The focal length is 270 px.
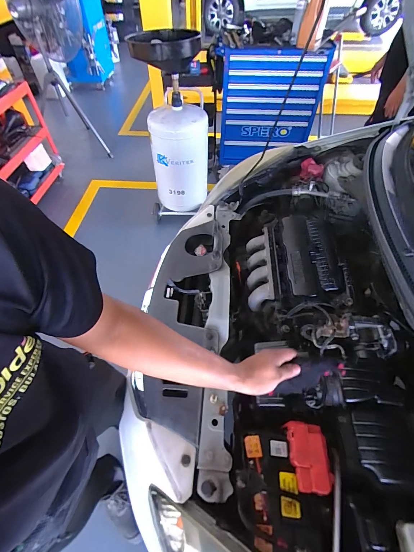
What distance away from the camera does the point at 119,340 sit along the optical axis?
405mm

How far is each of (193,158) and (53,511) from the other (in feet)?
5.38

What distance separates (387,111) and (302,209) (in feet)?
3.63

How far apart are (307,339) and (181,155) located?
1.36 metres

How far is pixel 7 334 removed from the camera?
21.4 cm

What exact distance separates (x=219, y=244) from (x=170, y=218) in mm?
1203

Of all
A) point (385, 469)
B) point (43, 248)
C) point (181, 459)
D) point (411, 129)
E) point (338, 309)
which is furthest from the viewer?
point (411, 129)

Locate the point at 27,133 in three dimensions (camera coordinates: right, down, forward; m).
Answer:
(-1.337, -1.063, 1.942)

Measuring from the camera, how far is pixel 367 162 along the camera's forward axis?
921mm

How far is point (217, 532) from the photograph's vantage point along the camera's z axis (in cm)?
47.7

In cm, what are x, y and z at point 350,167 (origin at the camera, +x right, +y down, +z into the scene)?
(52.2, -39.8, 98.9)

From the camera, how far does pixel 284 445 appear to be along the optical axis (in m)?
0.57

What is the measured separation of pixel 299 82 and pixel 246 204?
116.3 centimetres

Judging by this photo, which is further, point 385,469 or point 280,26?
point 280,26

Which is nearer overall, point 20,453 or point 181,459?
point 20,453

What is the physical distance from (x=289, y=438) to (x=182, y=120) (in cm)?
160.0

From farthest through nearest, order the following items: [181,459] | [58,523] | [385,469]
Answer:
1. [181,459]
2. [385,469]
3. [58,523]

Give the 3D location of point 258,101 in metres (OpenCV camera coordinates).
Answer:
(0.340, -1.155, 1.759)

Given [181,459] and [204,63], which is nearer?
[181,459]

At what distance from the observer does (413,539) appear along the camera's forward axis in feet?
1.43

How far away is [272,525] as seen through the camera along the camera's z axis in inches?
19.48

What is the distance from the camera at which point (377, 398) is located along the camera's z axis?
0.56 meters

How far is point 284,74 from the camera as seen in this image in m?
1.58
